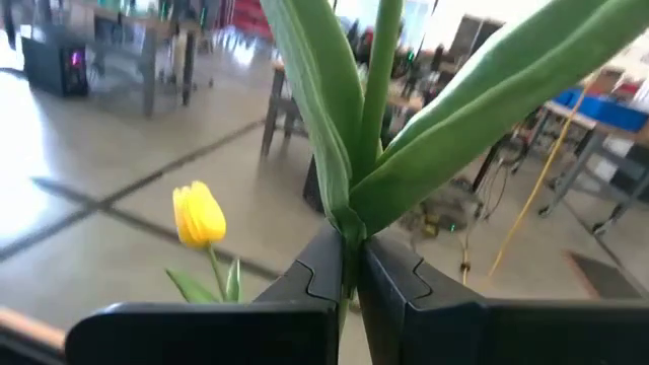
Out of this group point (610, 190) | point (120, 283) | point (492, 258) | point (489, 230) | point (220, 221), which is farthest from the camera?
point (610, 190)

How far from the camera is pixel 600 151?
3.131 m

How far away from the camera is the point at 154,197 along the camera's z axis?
81.49 inches

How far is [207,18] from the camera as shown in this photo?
358.1cm

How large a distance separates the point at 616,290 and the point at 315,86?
3.244 meters

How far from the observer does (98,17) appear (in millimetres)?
2983

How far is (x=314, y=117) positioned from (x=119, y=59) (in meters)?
3.618

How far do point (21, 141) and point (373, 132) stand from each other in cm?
302.2

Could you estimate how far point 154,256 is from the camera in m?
1.661

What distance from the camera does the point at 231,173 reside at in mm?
2549

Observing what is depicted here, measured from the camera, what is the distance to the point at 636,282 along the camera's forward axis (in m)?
2.510

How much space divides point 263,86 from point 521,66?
5107 mm

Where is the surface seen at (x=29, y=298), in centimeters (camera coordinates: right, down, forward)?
(-118.2, 48.3, 132.1)

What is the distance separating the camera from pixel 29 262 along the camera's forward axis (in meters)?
1.463

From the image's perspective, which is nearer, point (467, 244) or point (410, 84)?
point (467, 244)

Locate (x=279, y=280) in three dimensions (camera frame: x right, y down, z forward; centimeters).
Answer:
(-0.9, 2.0, 6.6)

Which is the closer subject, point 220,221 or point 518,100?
point 518,100
